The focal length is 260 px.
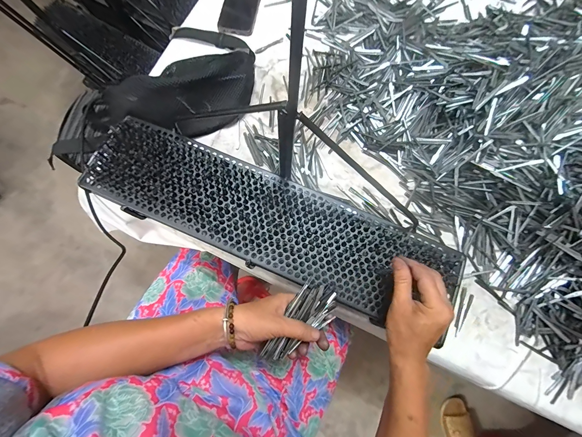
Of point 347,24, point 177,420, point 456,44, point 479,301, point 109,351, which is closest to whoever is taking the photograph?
point 177,420

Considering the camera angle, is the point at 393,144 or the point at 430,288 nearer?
the point at 430,288

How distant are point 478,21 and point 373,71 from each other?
0.215m

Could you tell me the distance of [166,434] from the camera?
0.232 metres

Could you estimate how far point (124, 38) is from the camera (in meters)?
0.832

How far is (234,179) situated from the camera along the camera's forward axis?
1.355 feet

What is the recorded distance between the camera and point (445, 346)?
0.441 m

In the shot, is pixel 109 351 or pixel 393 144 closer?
pixel 109 351

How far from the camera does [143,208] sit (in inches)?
15.83

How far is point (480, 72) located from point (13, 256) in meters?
1.611

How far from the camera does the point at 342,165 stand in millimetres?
507

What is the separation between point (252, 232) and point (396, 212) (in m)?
0.266

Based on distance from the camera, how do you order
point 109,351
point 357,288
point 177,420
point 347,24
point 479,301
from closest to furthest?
point 177,420
point 109,351
point 357,288
point 479,301
point 347,24

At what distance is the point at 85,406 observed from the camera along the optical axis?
220 millimetres

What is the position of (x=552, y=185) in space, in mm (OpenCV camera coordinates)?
(430, -54, 432)

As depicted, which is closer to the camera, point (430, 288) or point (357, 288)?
point (430, 288)

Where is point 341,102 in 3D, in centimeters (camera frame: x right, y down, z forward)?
(10.3, -23.6, 53.3)

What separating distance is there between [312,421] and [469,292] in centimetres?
34.7

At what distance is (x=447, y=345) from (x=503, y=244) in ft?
0.668

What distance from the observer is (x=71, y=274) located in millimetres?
1023

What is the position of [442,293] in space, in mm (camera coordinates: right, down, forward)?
(178, 88, 309)

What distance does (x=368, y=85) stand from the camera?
539 mm

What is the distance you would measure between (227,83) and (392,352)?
0.500 m
